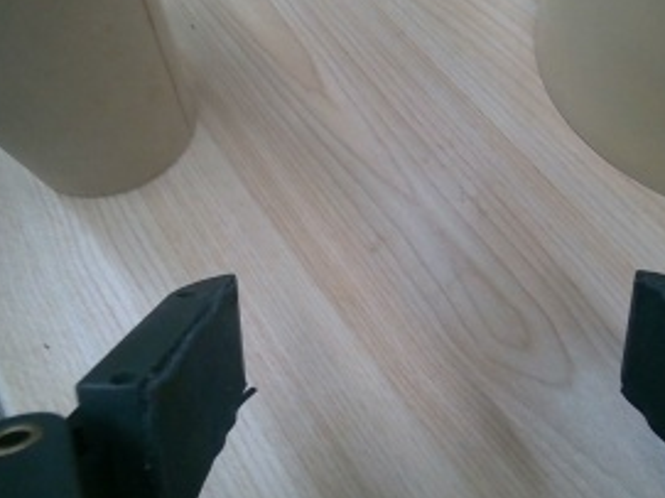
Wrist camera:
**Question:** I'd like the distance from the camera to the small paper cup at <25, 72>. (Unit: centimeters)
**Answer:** 12.5 centimeters

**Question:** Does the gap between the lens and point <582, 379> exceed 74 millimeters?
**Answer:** Yes

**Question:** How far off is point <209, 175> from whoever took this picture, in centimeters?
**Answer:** 16.9 centimeters

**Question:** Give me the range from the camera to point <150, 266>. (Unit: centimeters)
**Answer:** 15.6 centimeters

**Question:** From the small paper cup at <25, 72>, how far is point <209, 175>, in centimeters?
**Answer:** 5.6 centimeters

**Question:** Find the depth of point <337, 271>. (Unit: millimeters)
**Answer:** 149 millimeters

